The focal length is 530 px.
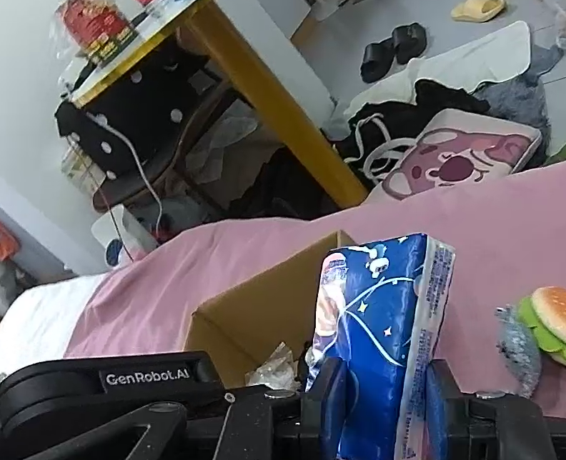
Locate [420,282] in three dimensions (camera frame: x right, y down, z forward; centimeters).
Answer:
(3.4, 1.3, 12.8)

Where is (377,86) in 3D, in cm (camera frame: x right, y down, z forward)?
(30.3, -47.6, 169.9)

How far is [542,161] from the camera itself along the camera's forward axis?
3.286 feet

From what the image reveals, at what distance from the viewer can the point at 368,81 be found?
179.8 cm

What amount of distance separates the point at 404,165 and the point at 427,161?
51mm

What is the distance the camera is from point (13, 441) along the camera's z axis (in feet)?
0.49

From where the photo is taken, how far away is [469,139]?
1067 mm

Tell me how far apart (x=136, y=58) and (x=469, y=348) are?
1.960 feet

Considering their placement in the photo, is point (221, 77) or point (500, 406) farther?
point (221, 77)

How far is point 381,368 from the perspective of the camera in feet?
0.41

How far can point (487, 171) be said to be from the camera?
3.228 feet

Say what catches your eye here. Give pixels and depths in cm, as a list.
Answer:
- cardboard box [258,328]: 42.1 cm
- blue tissue pack [385,350]: 12.6 cm

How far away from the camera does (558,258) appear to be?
32.2 cm

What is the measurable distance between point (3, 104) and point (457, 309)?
4.826ft

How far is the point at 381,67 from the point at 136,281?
4.351 ft

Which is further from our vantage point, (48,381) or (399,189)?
(399,189)

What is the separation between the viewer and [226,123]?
1647 millimetres

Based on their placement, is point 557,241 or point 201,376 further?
point 557,241
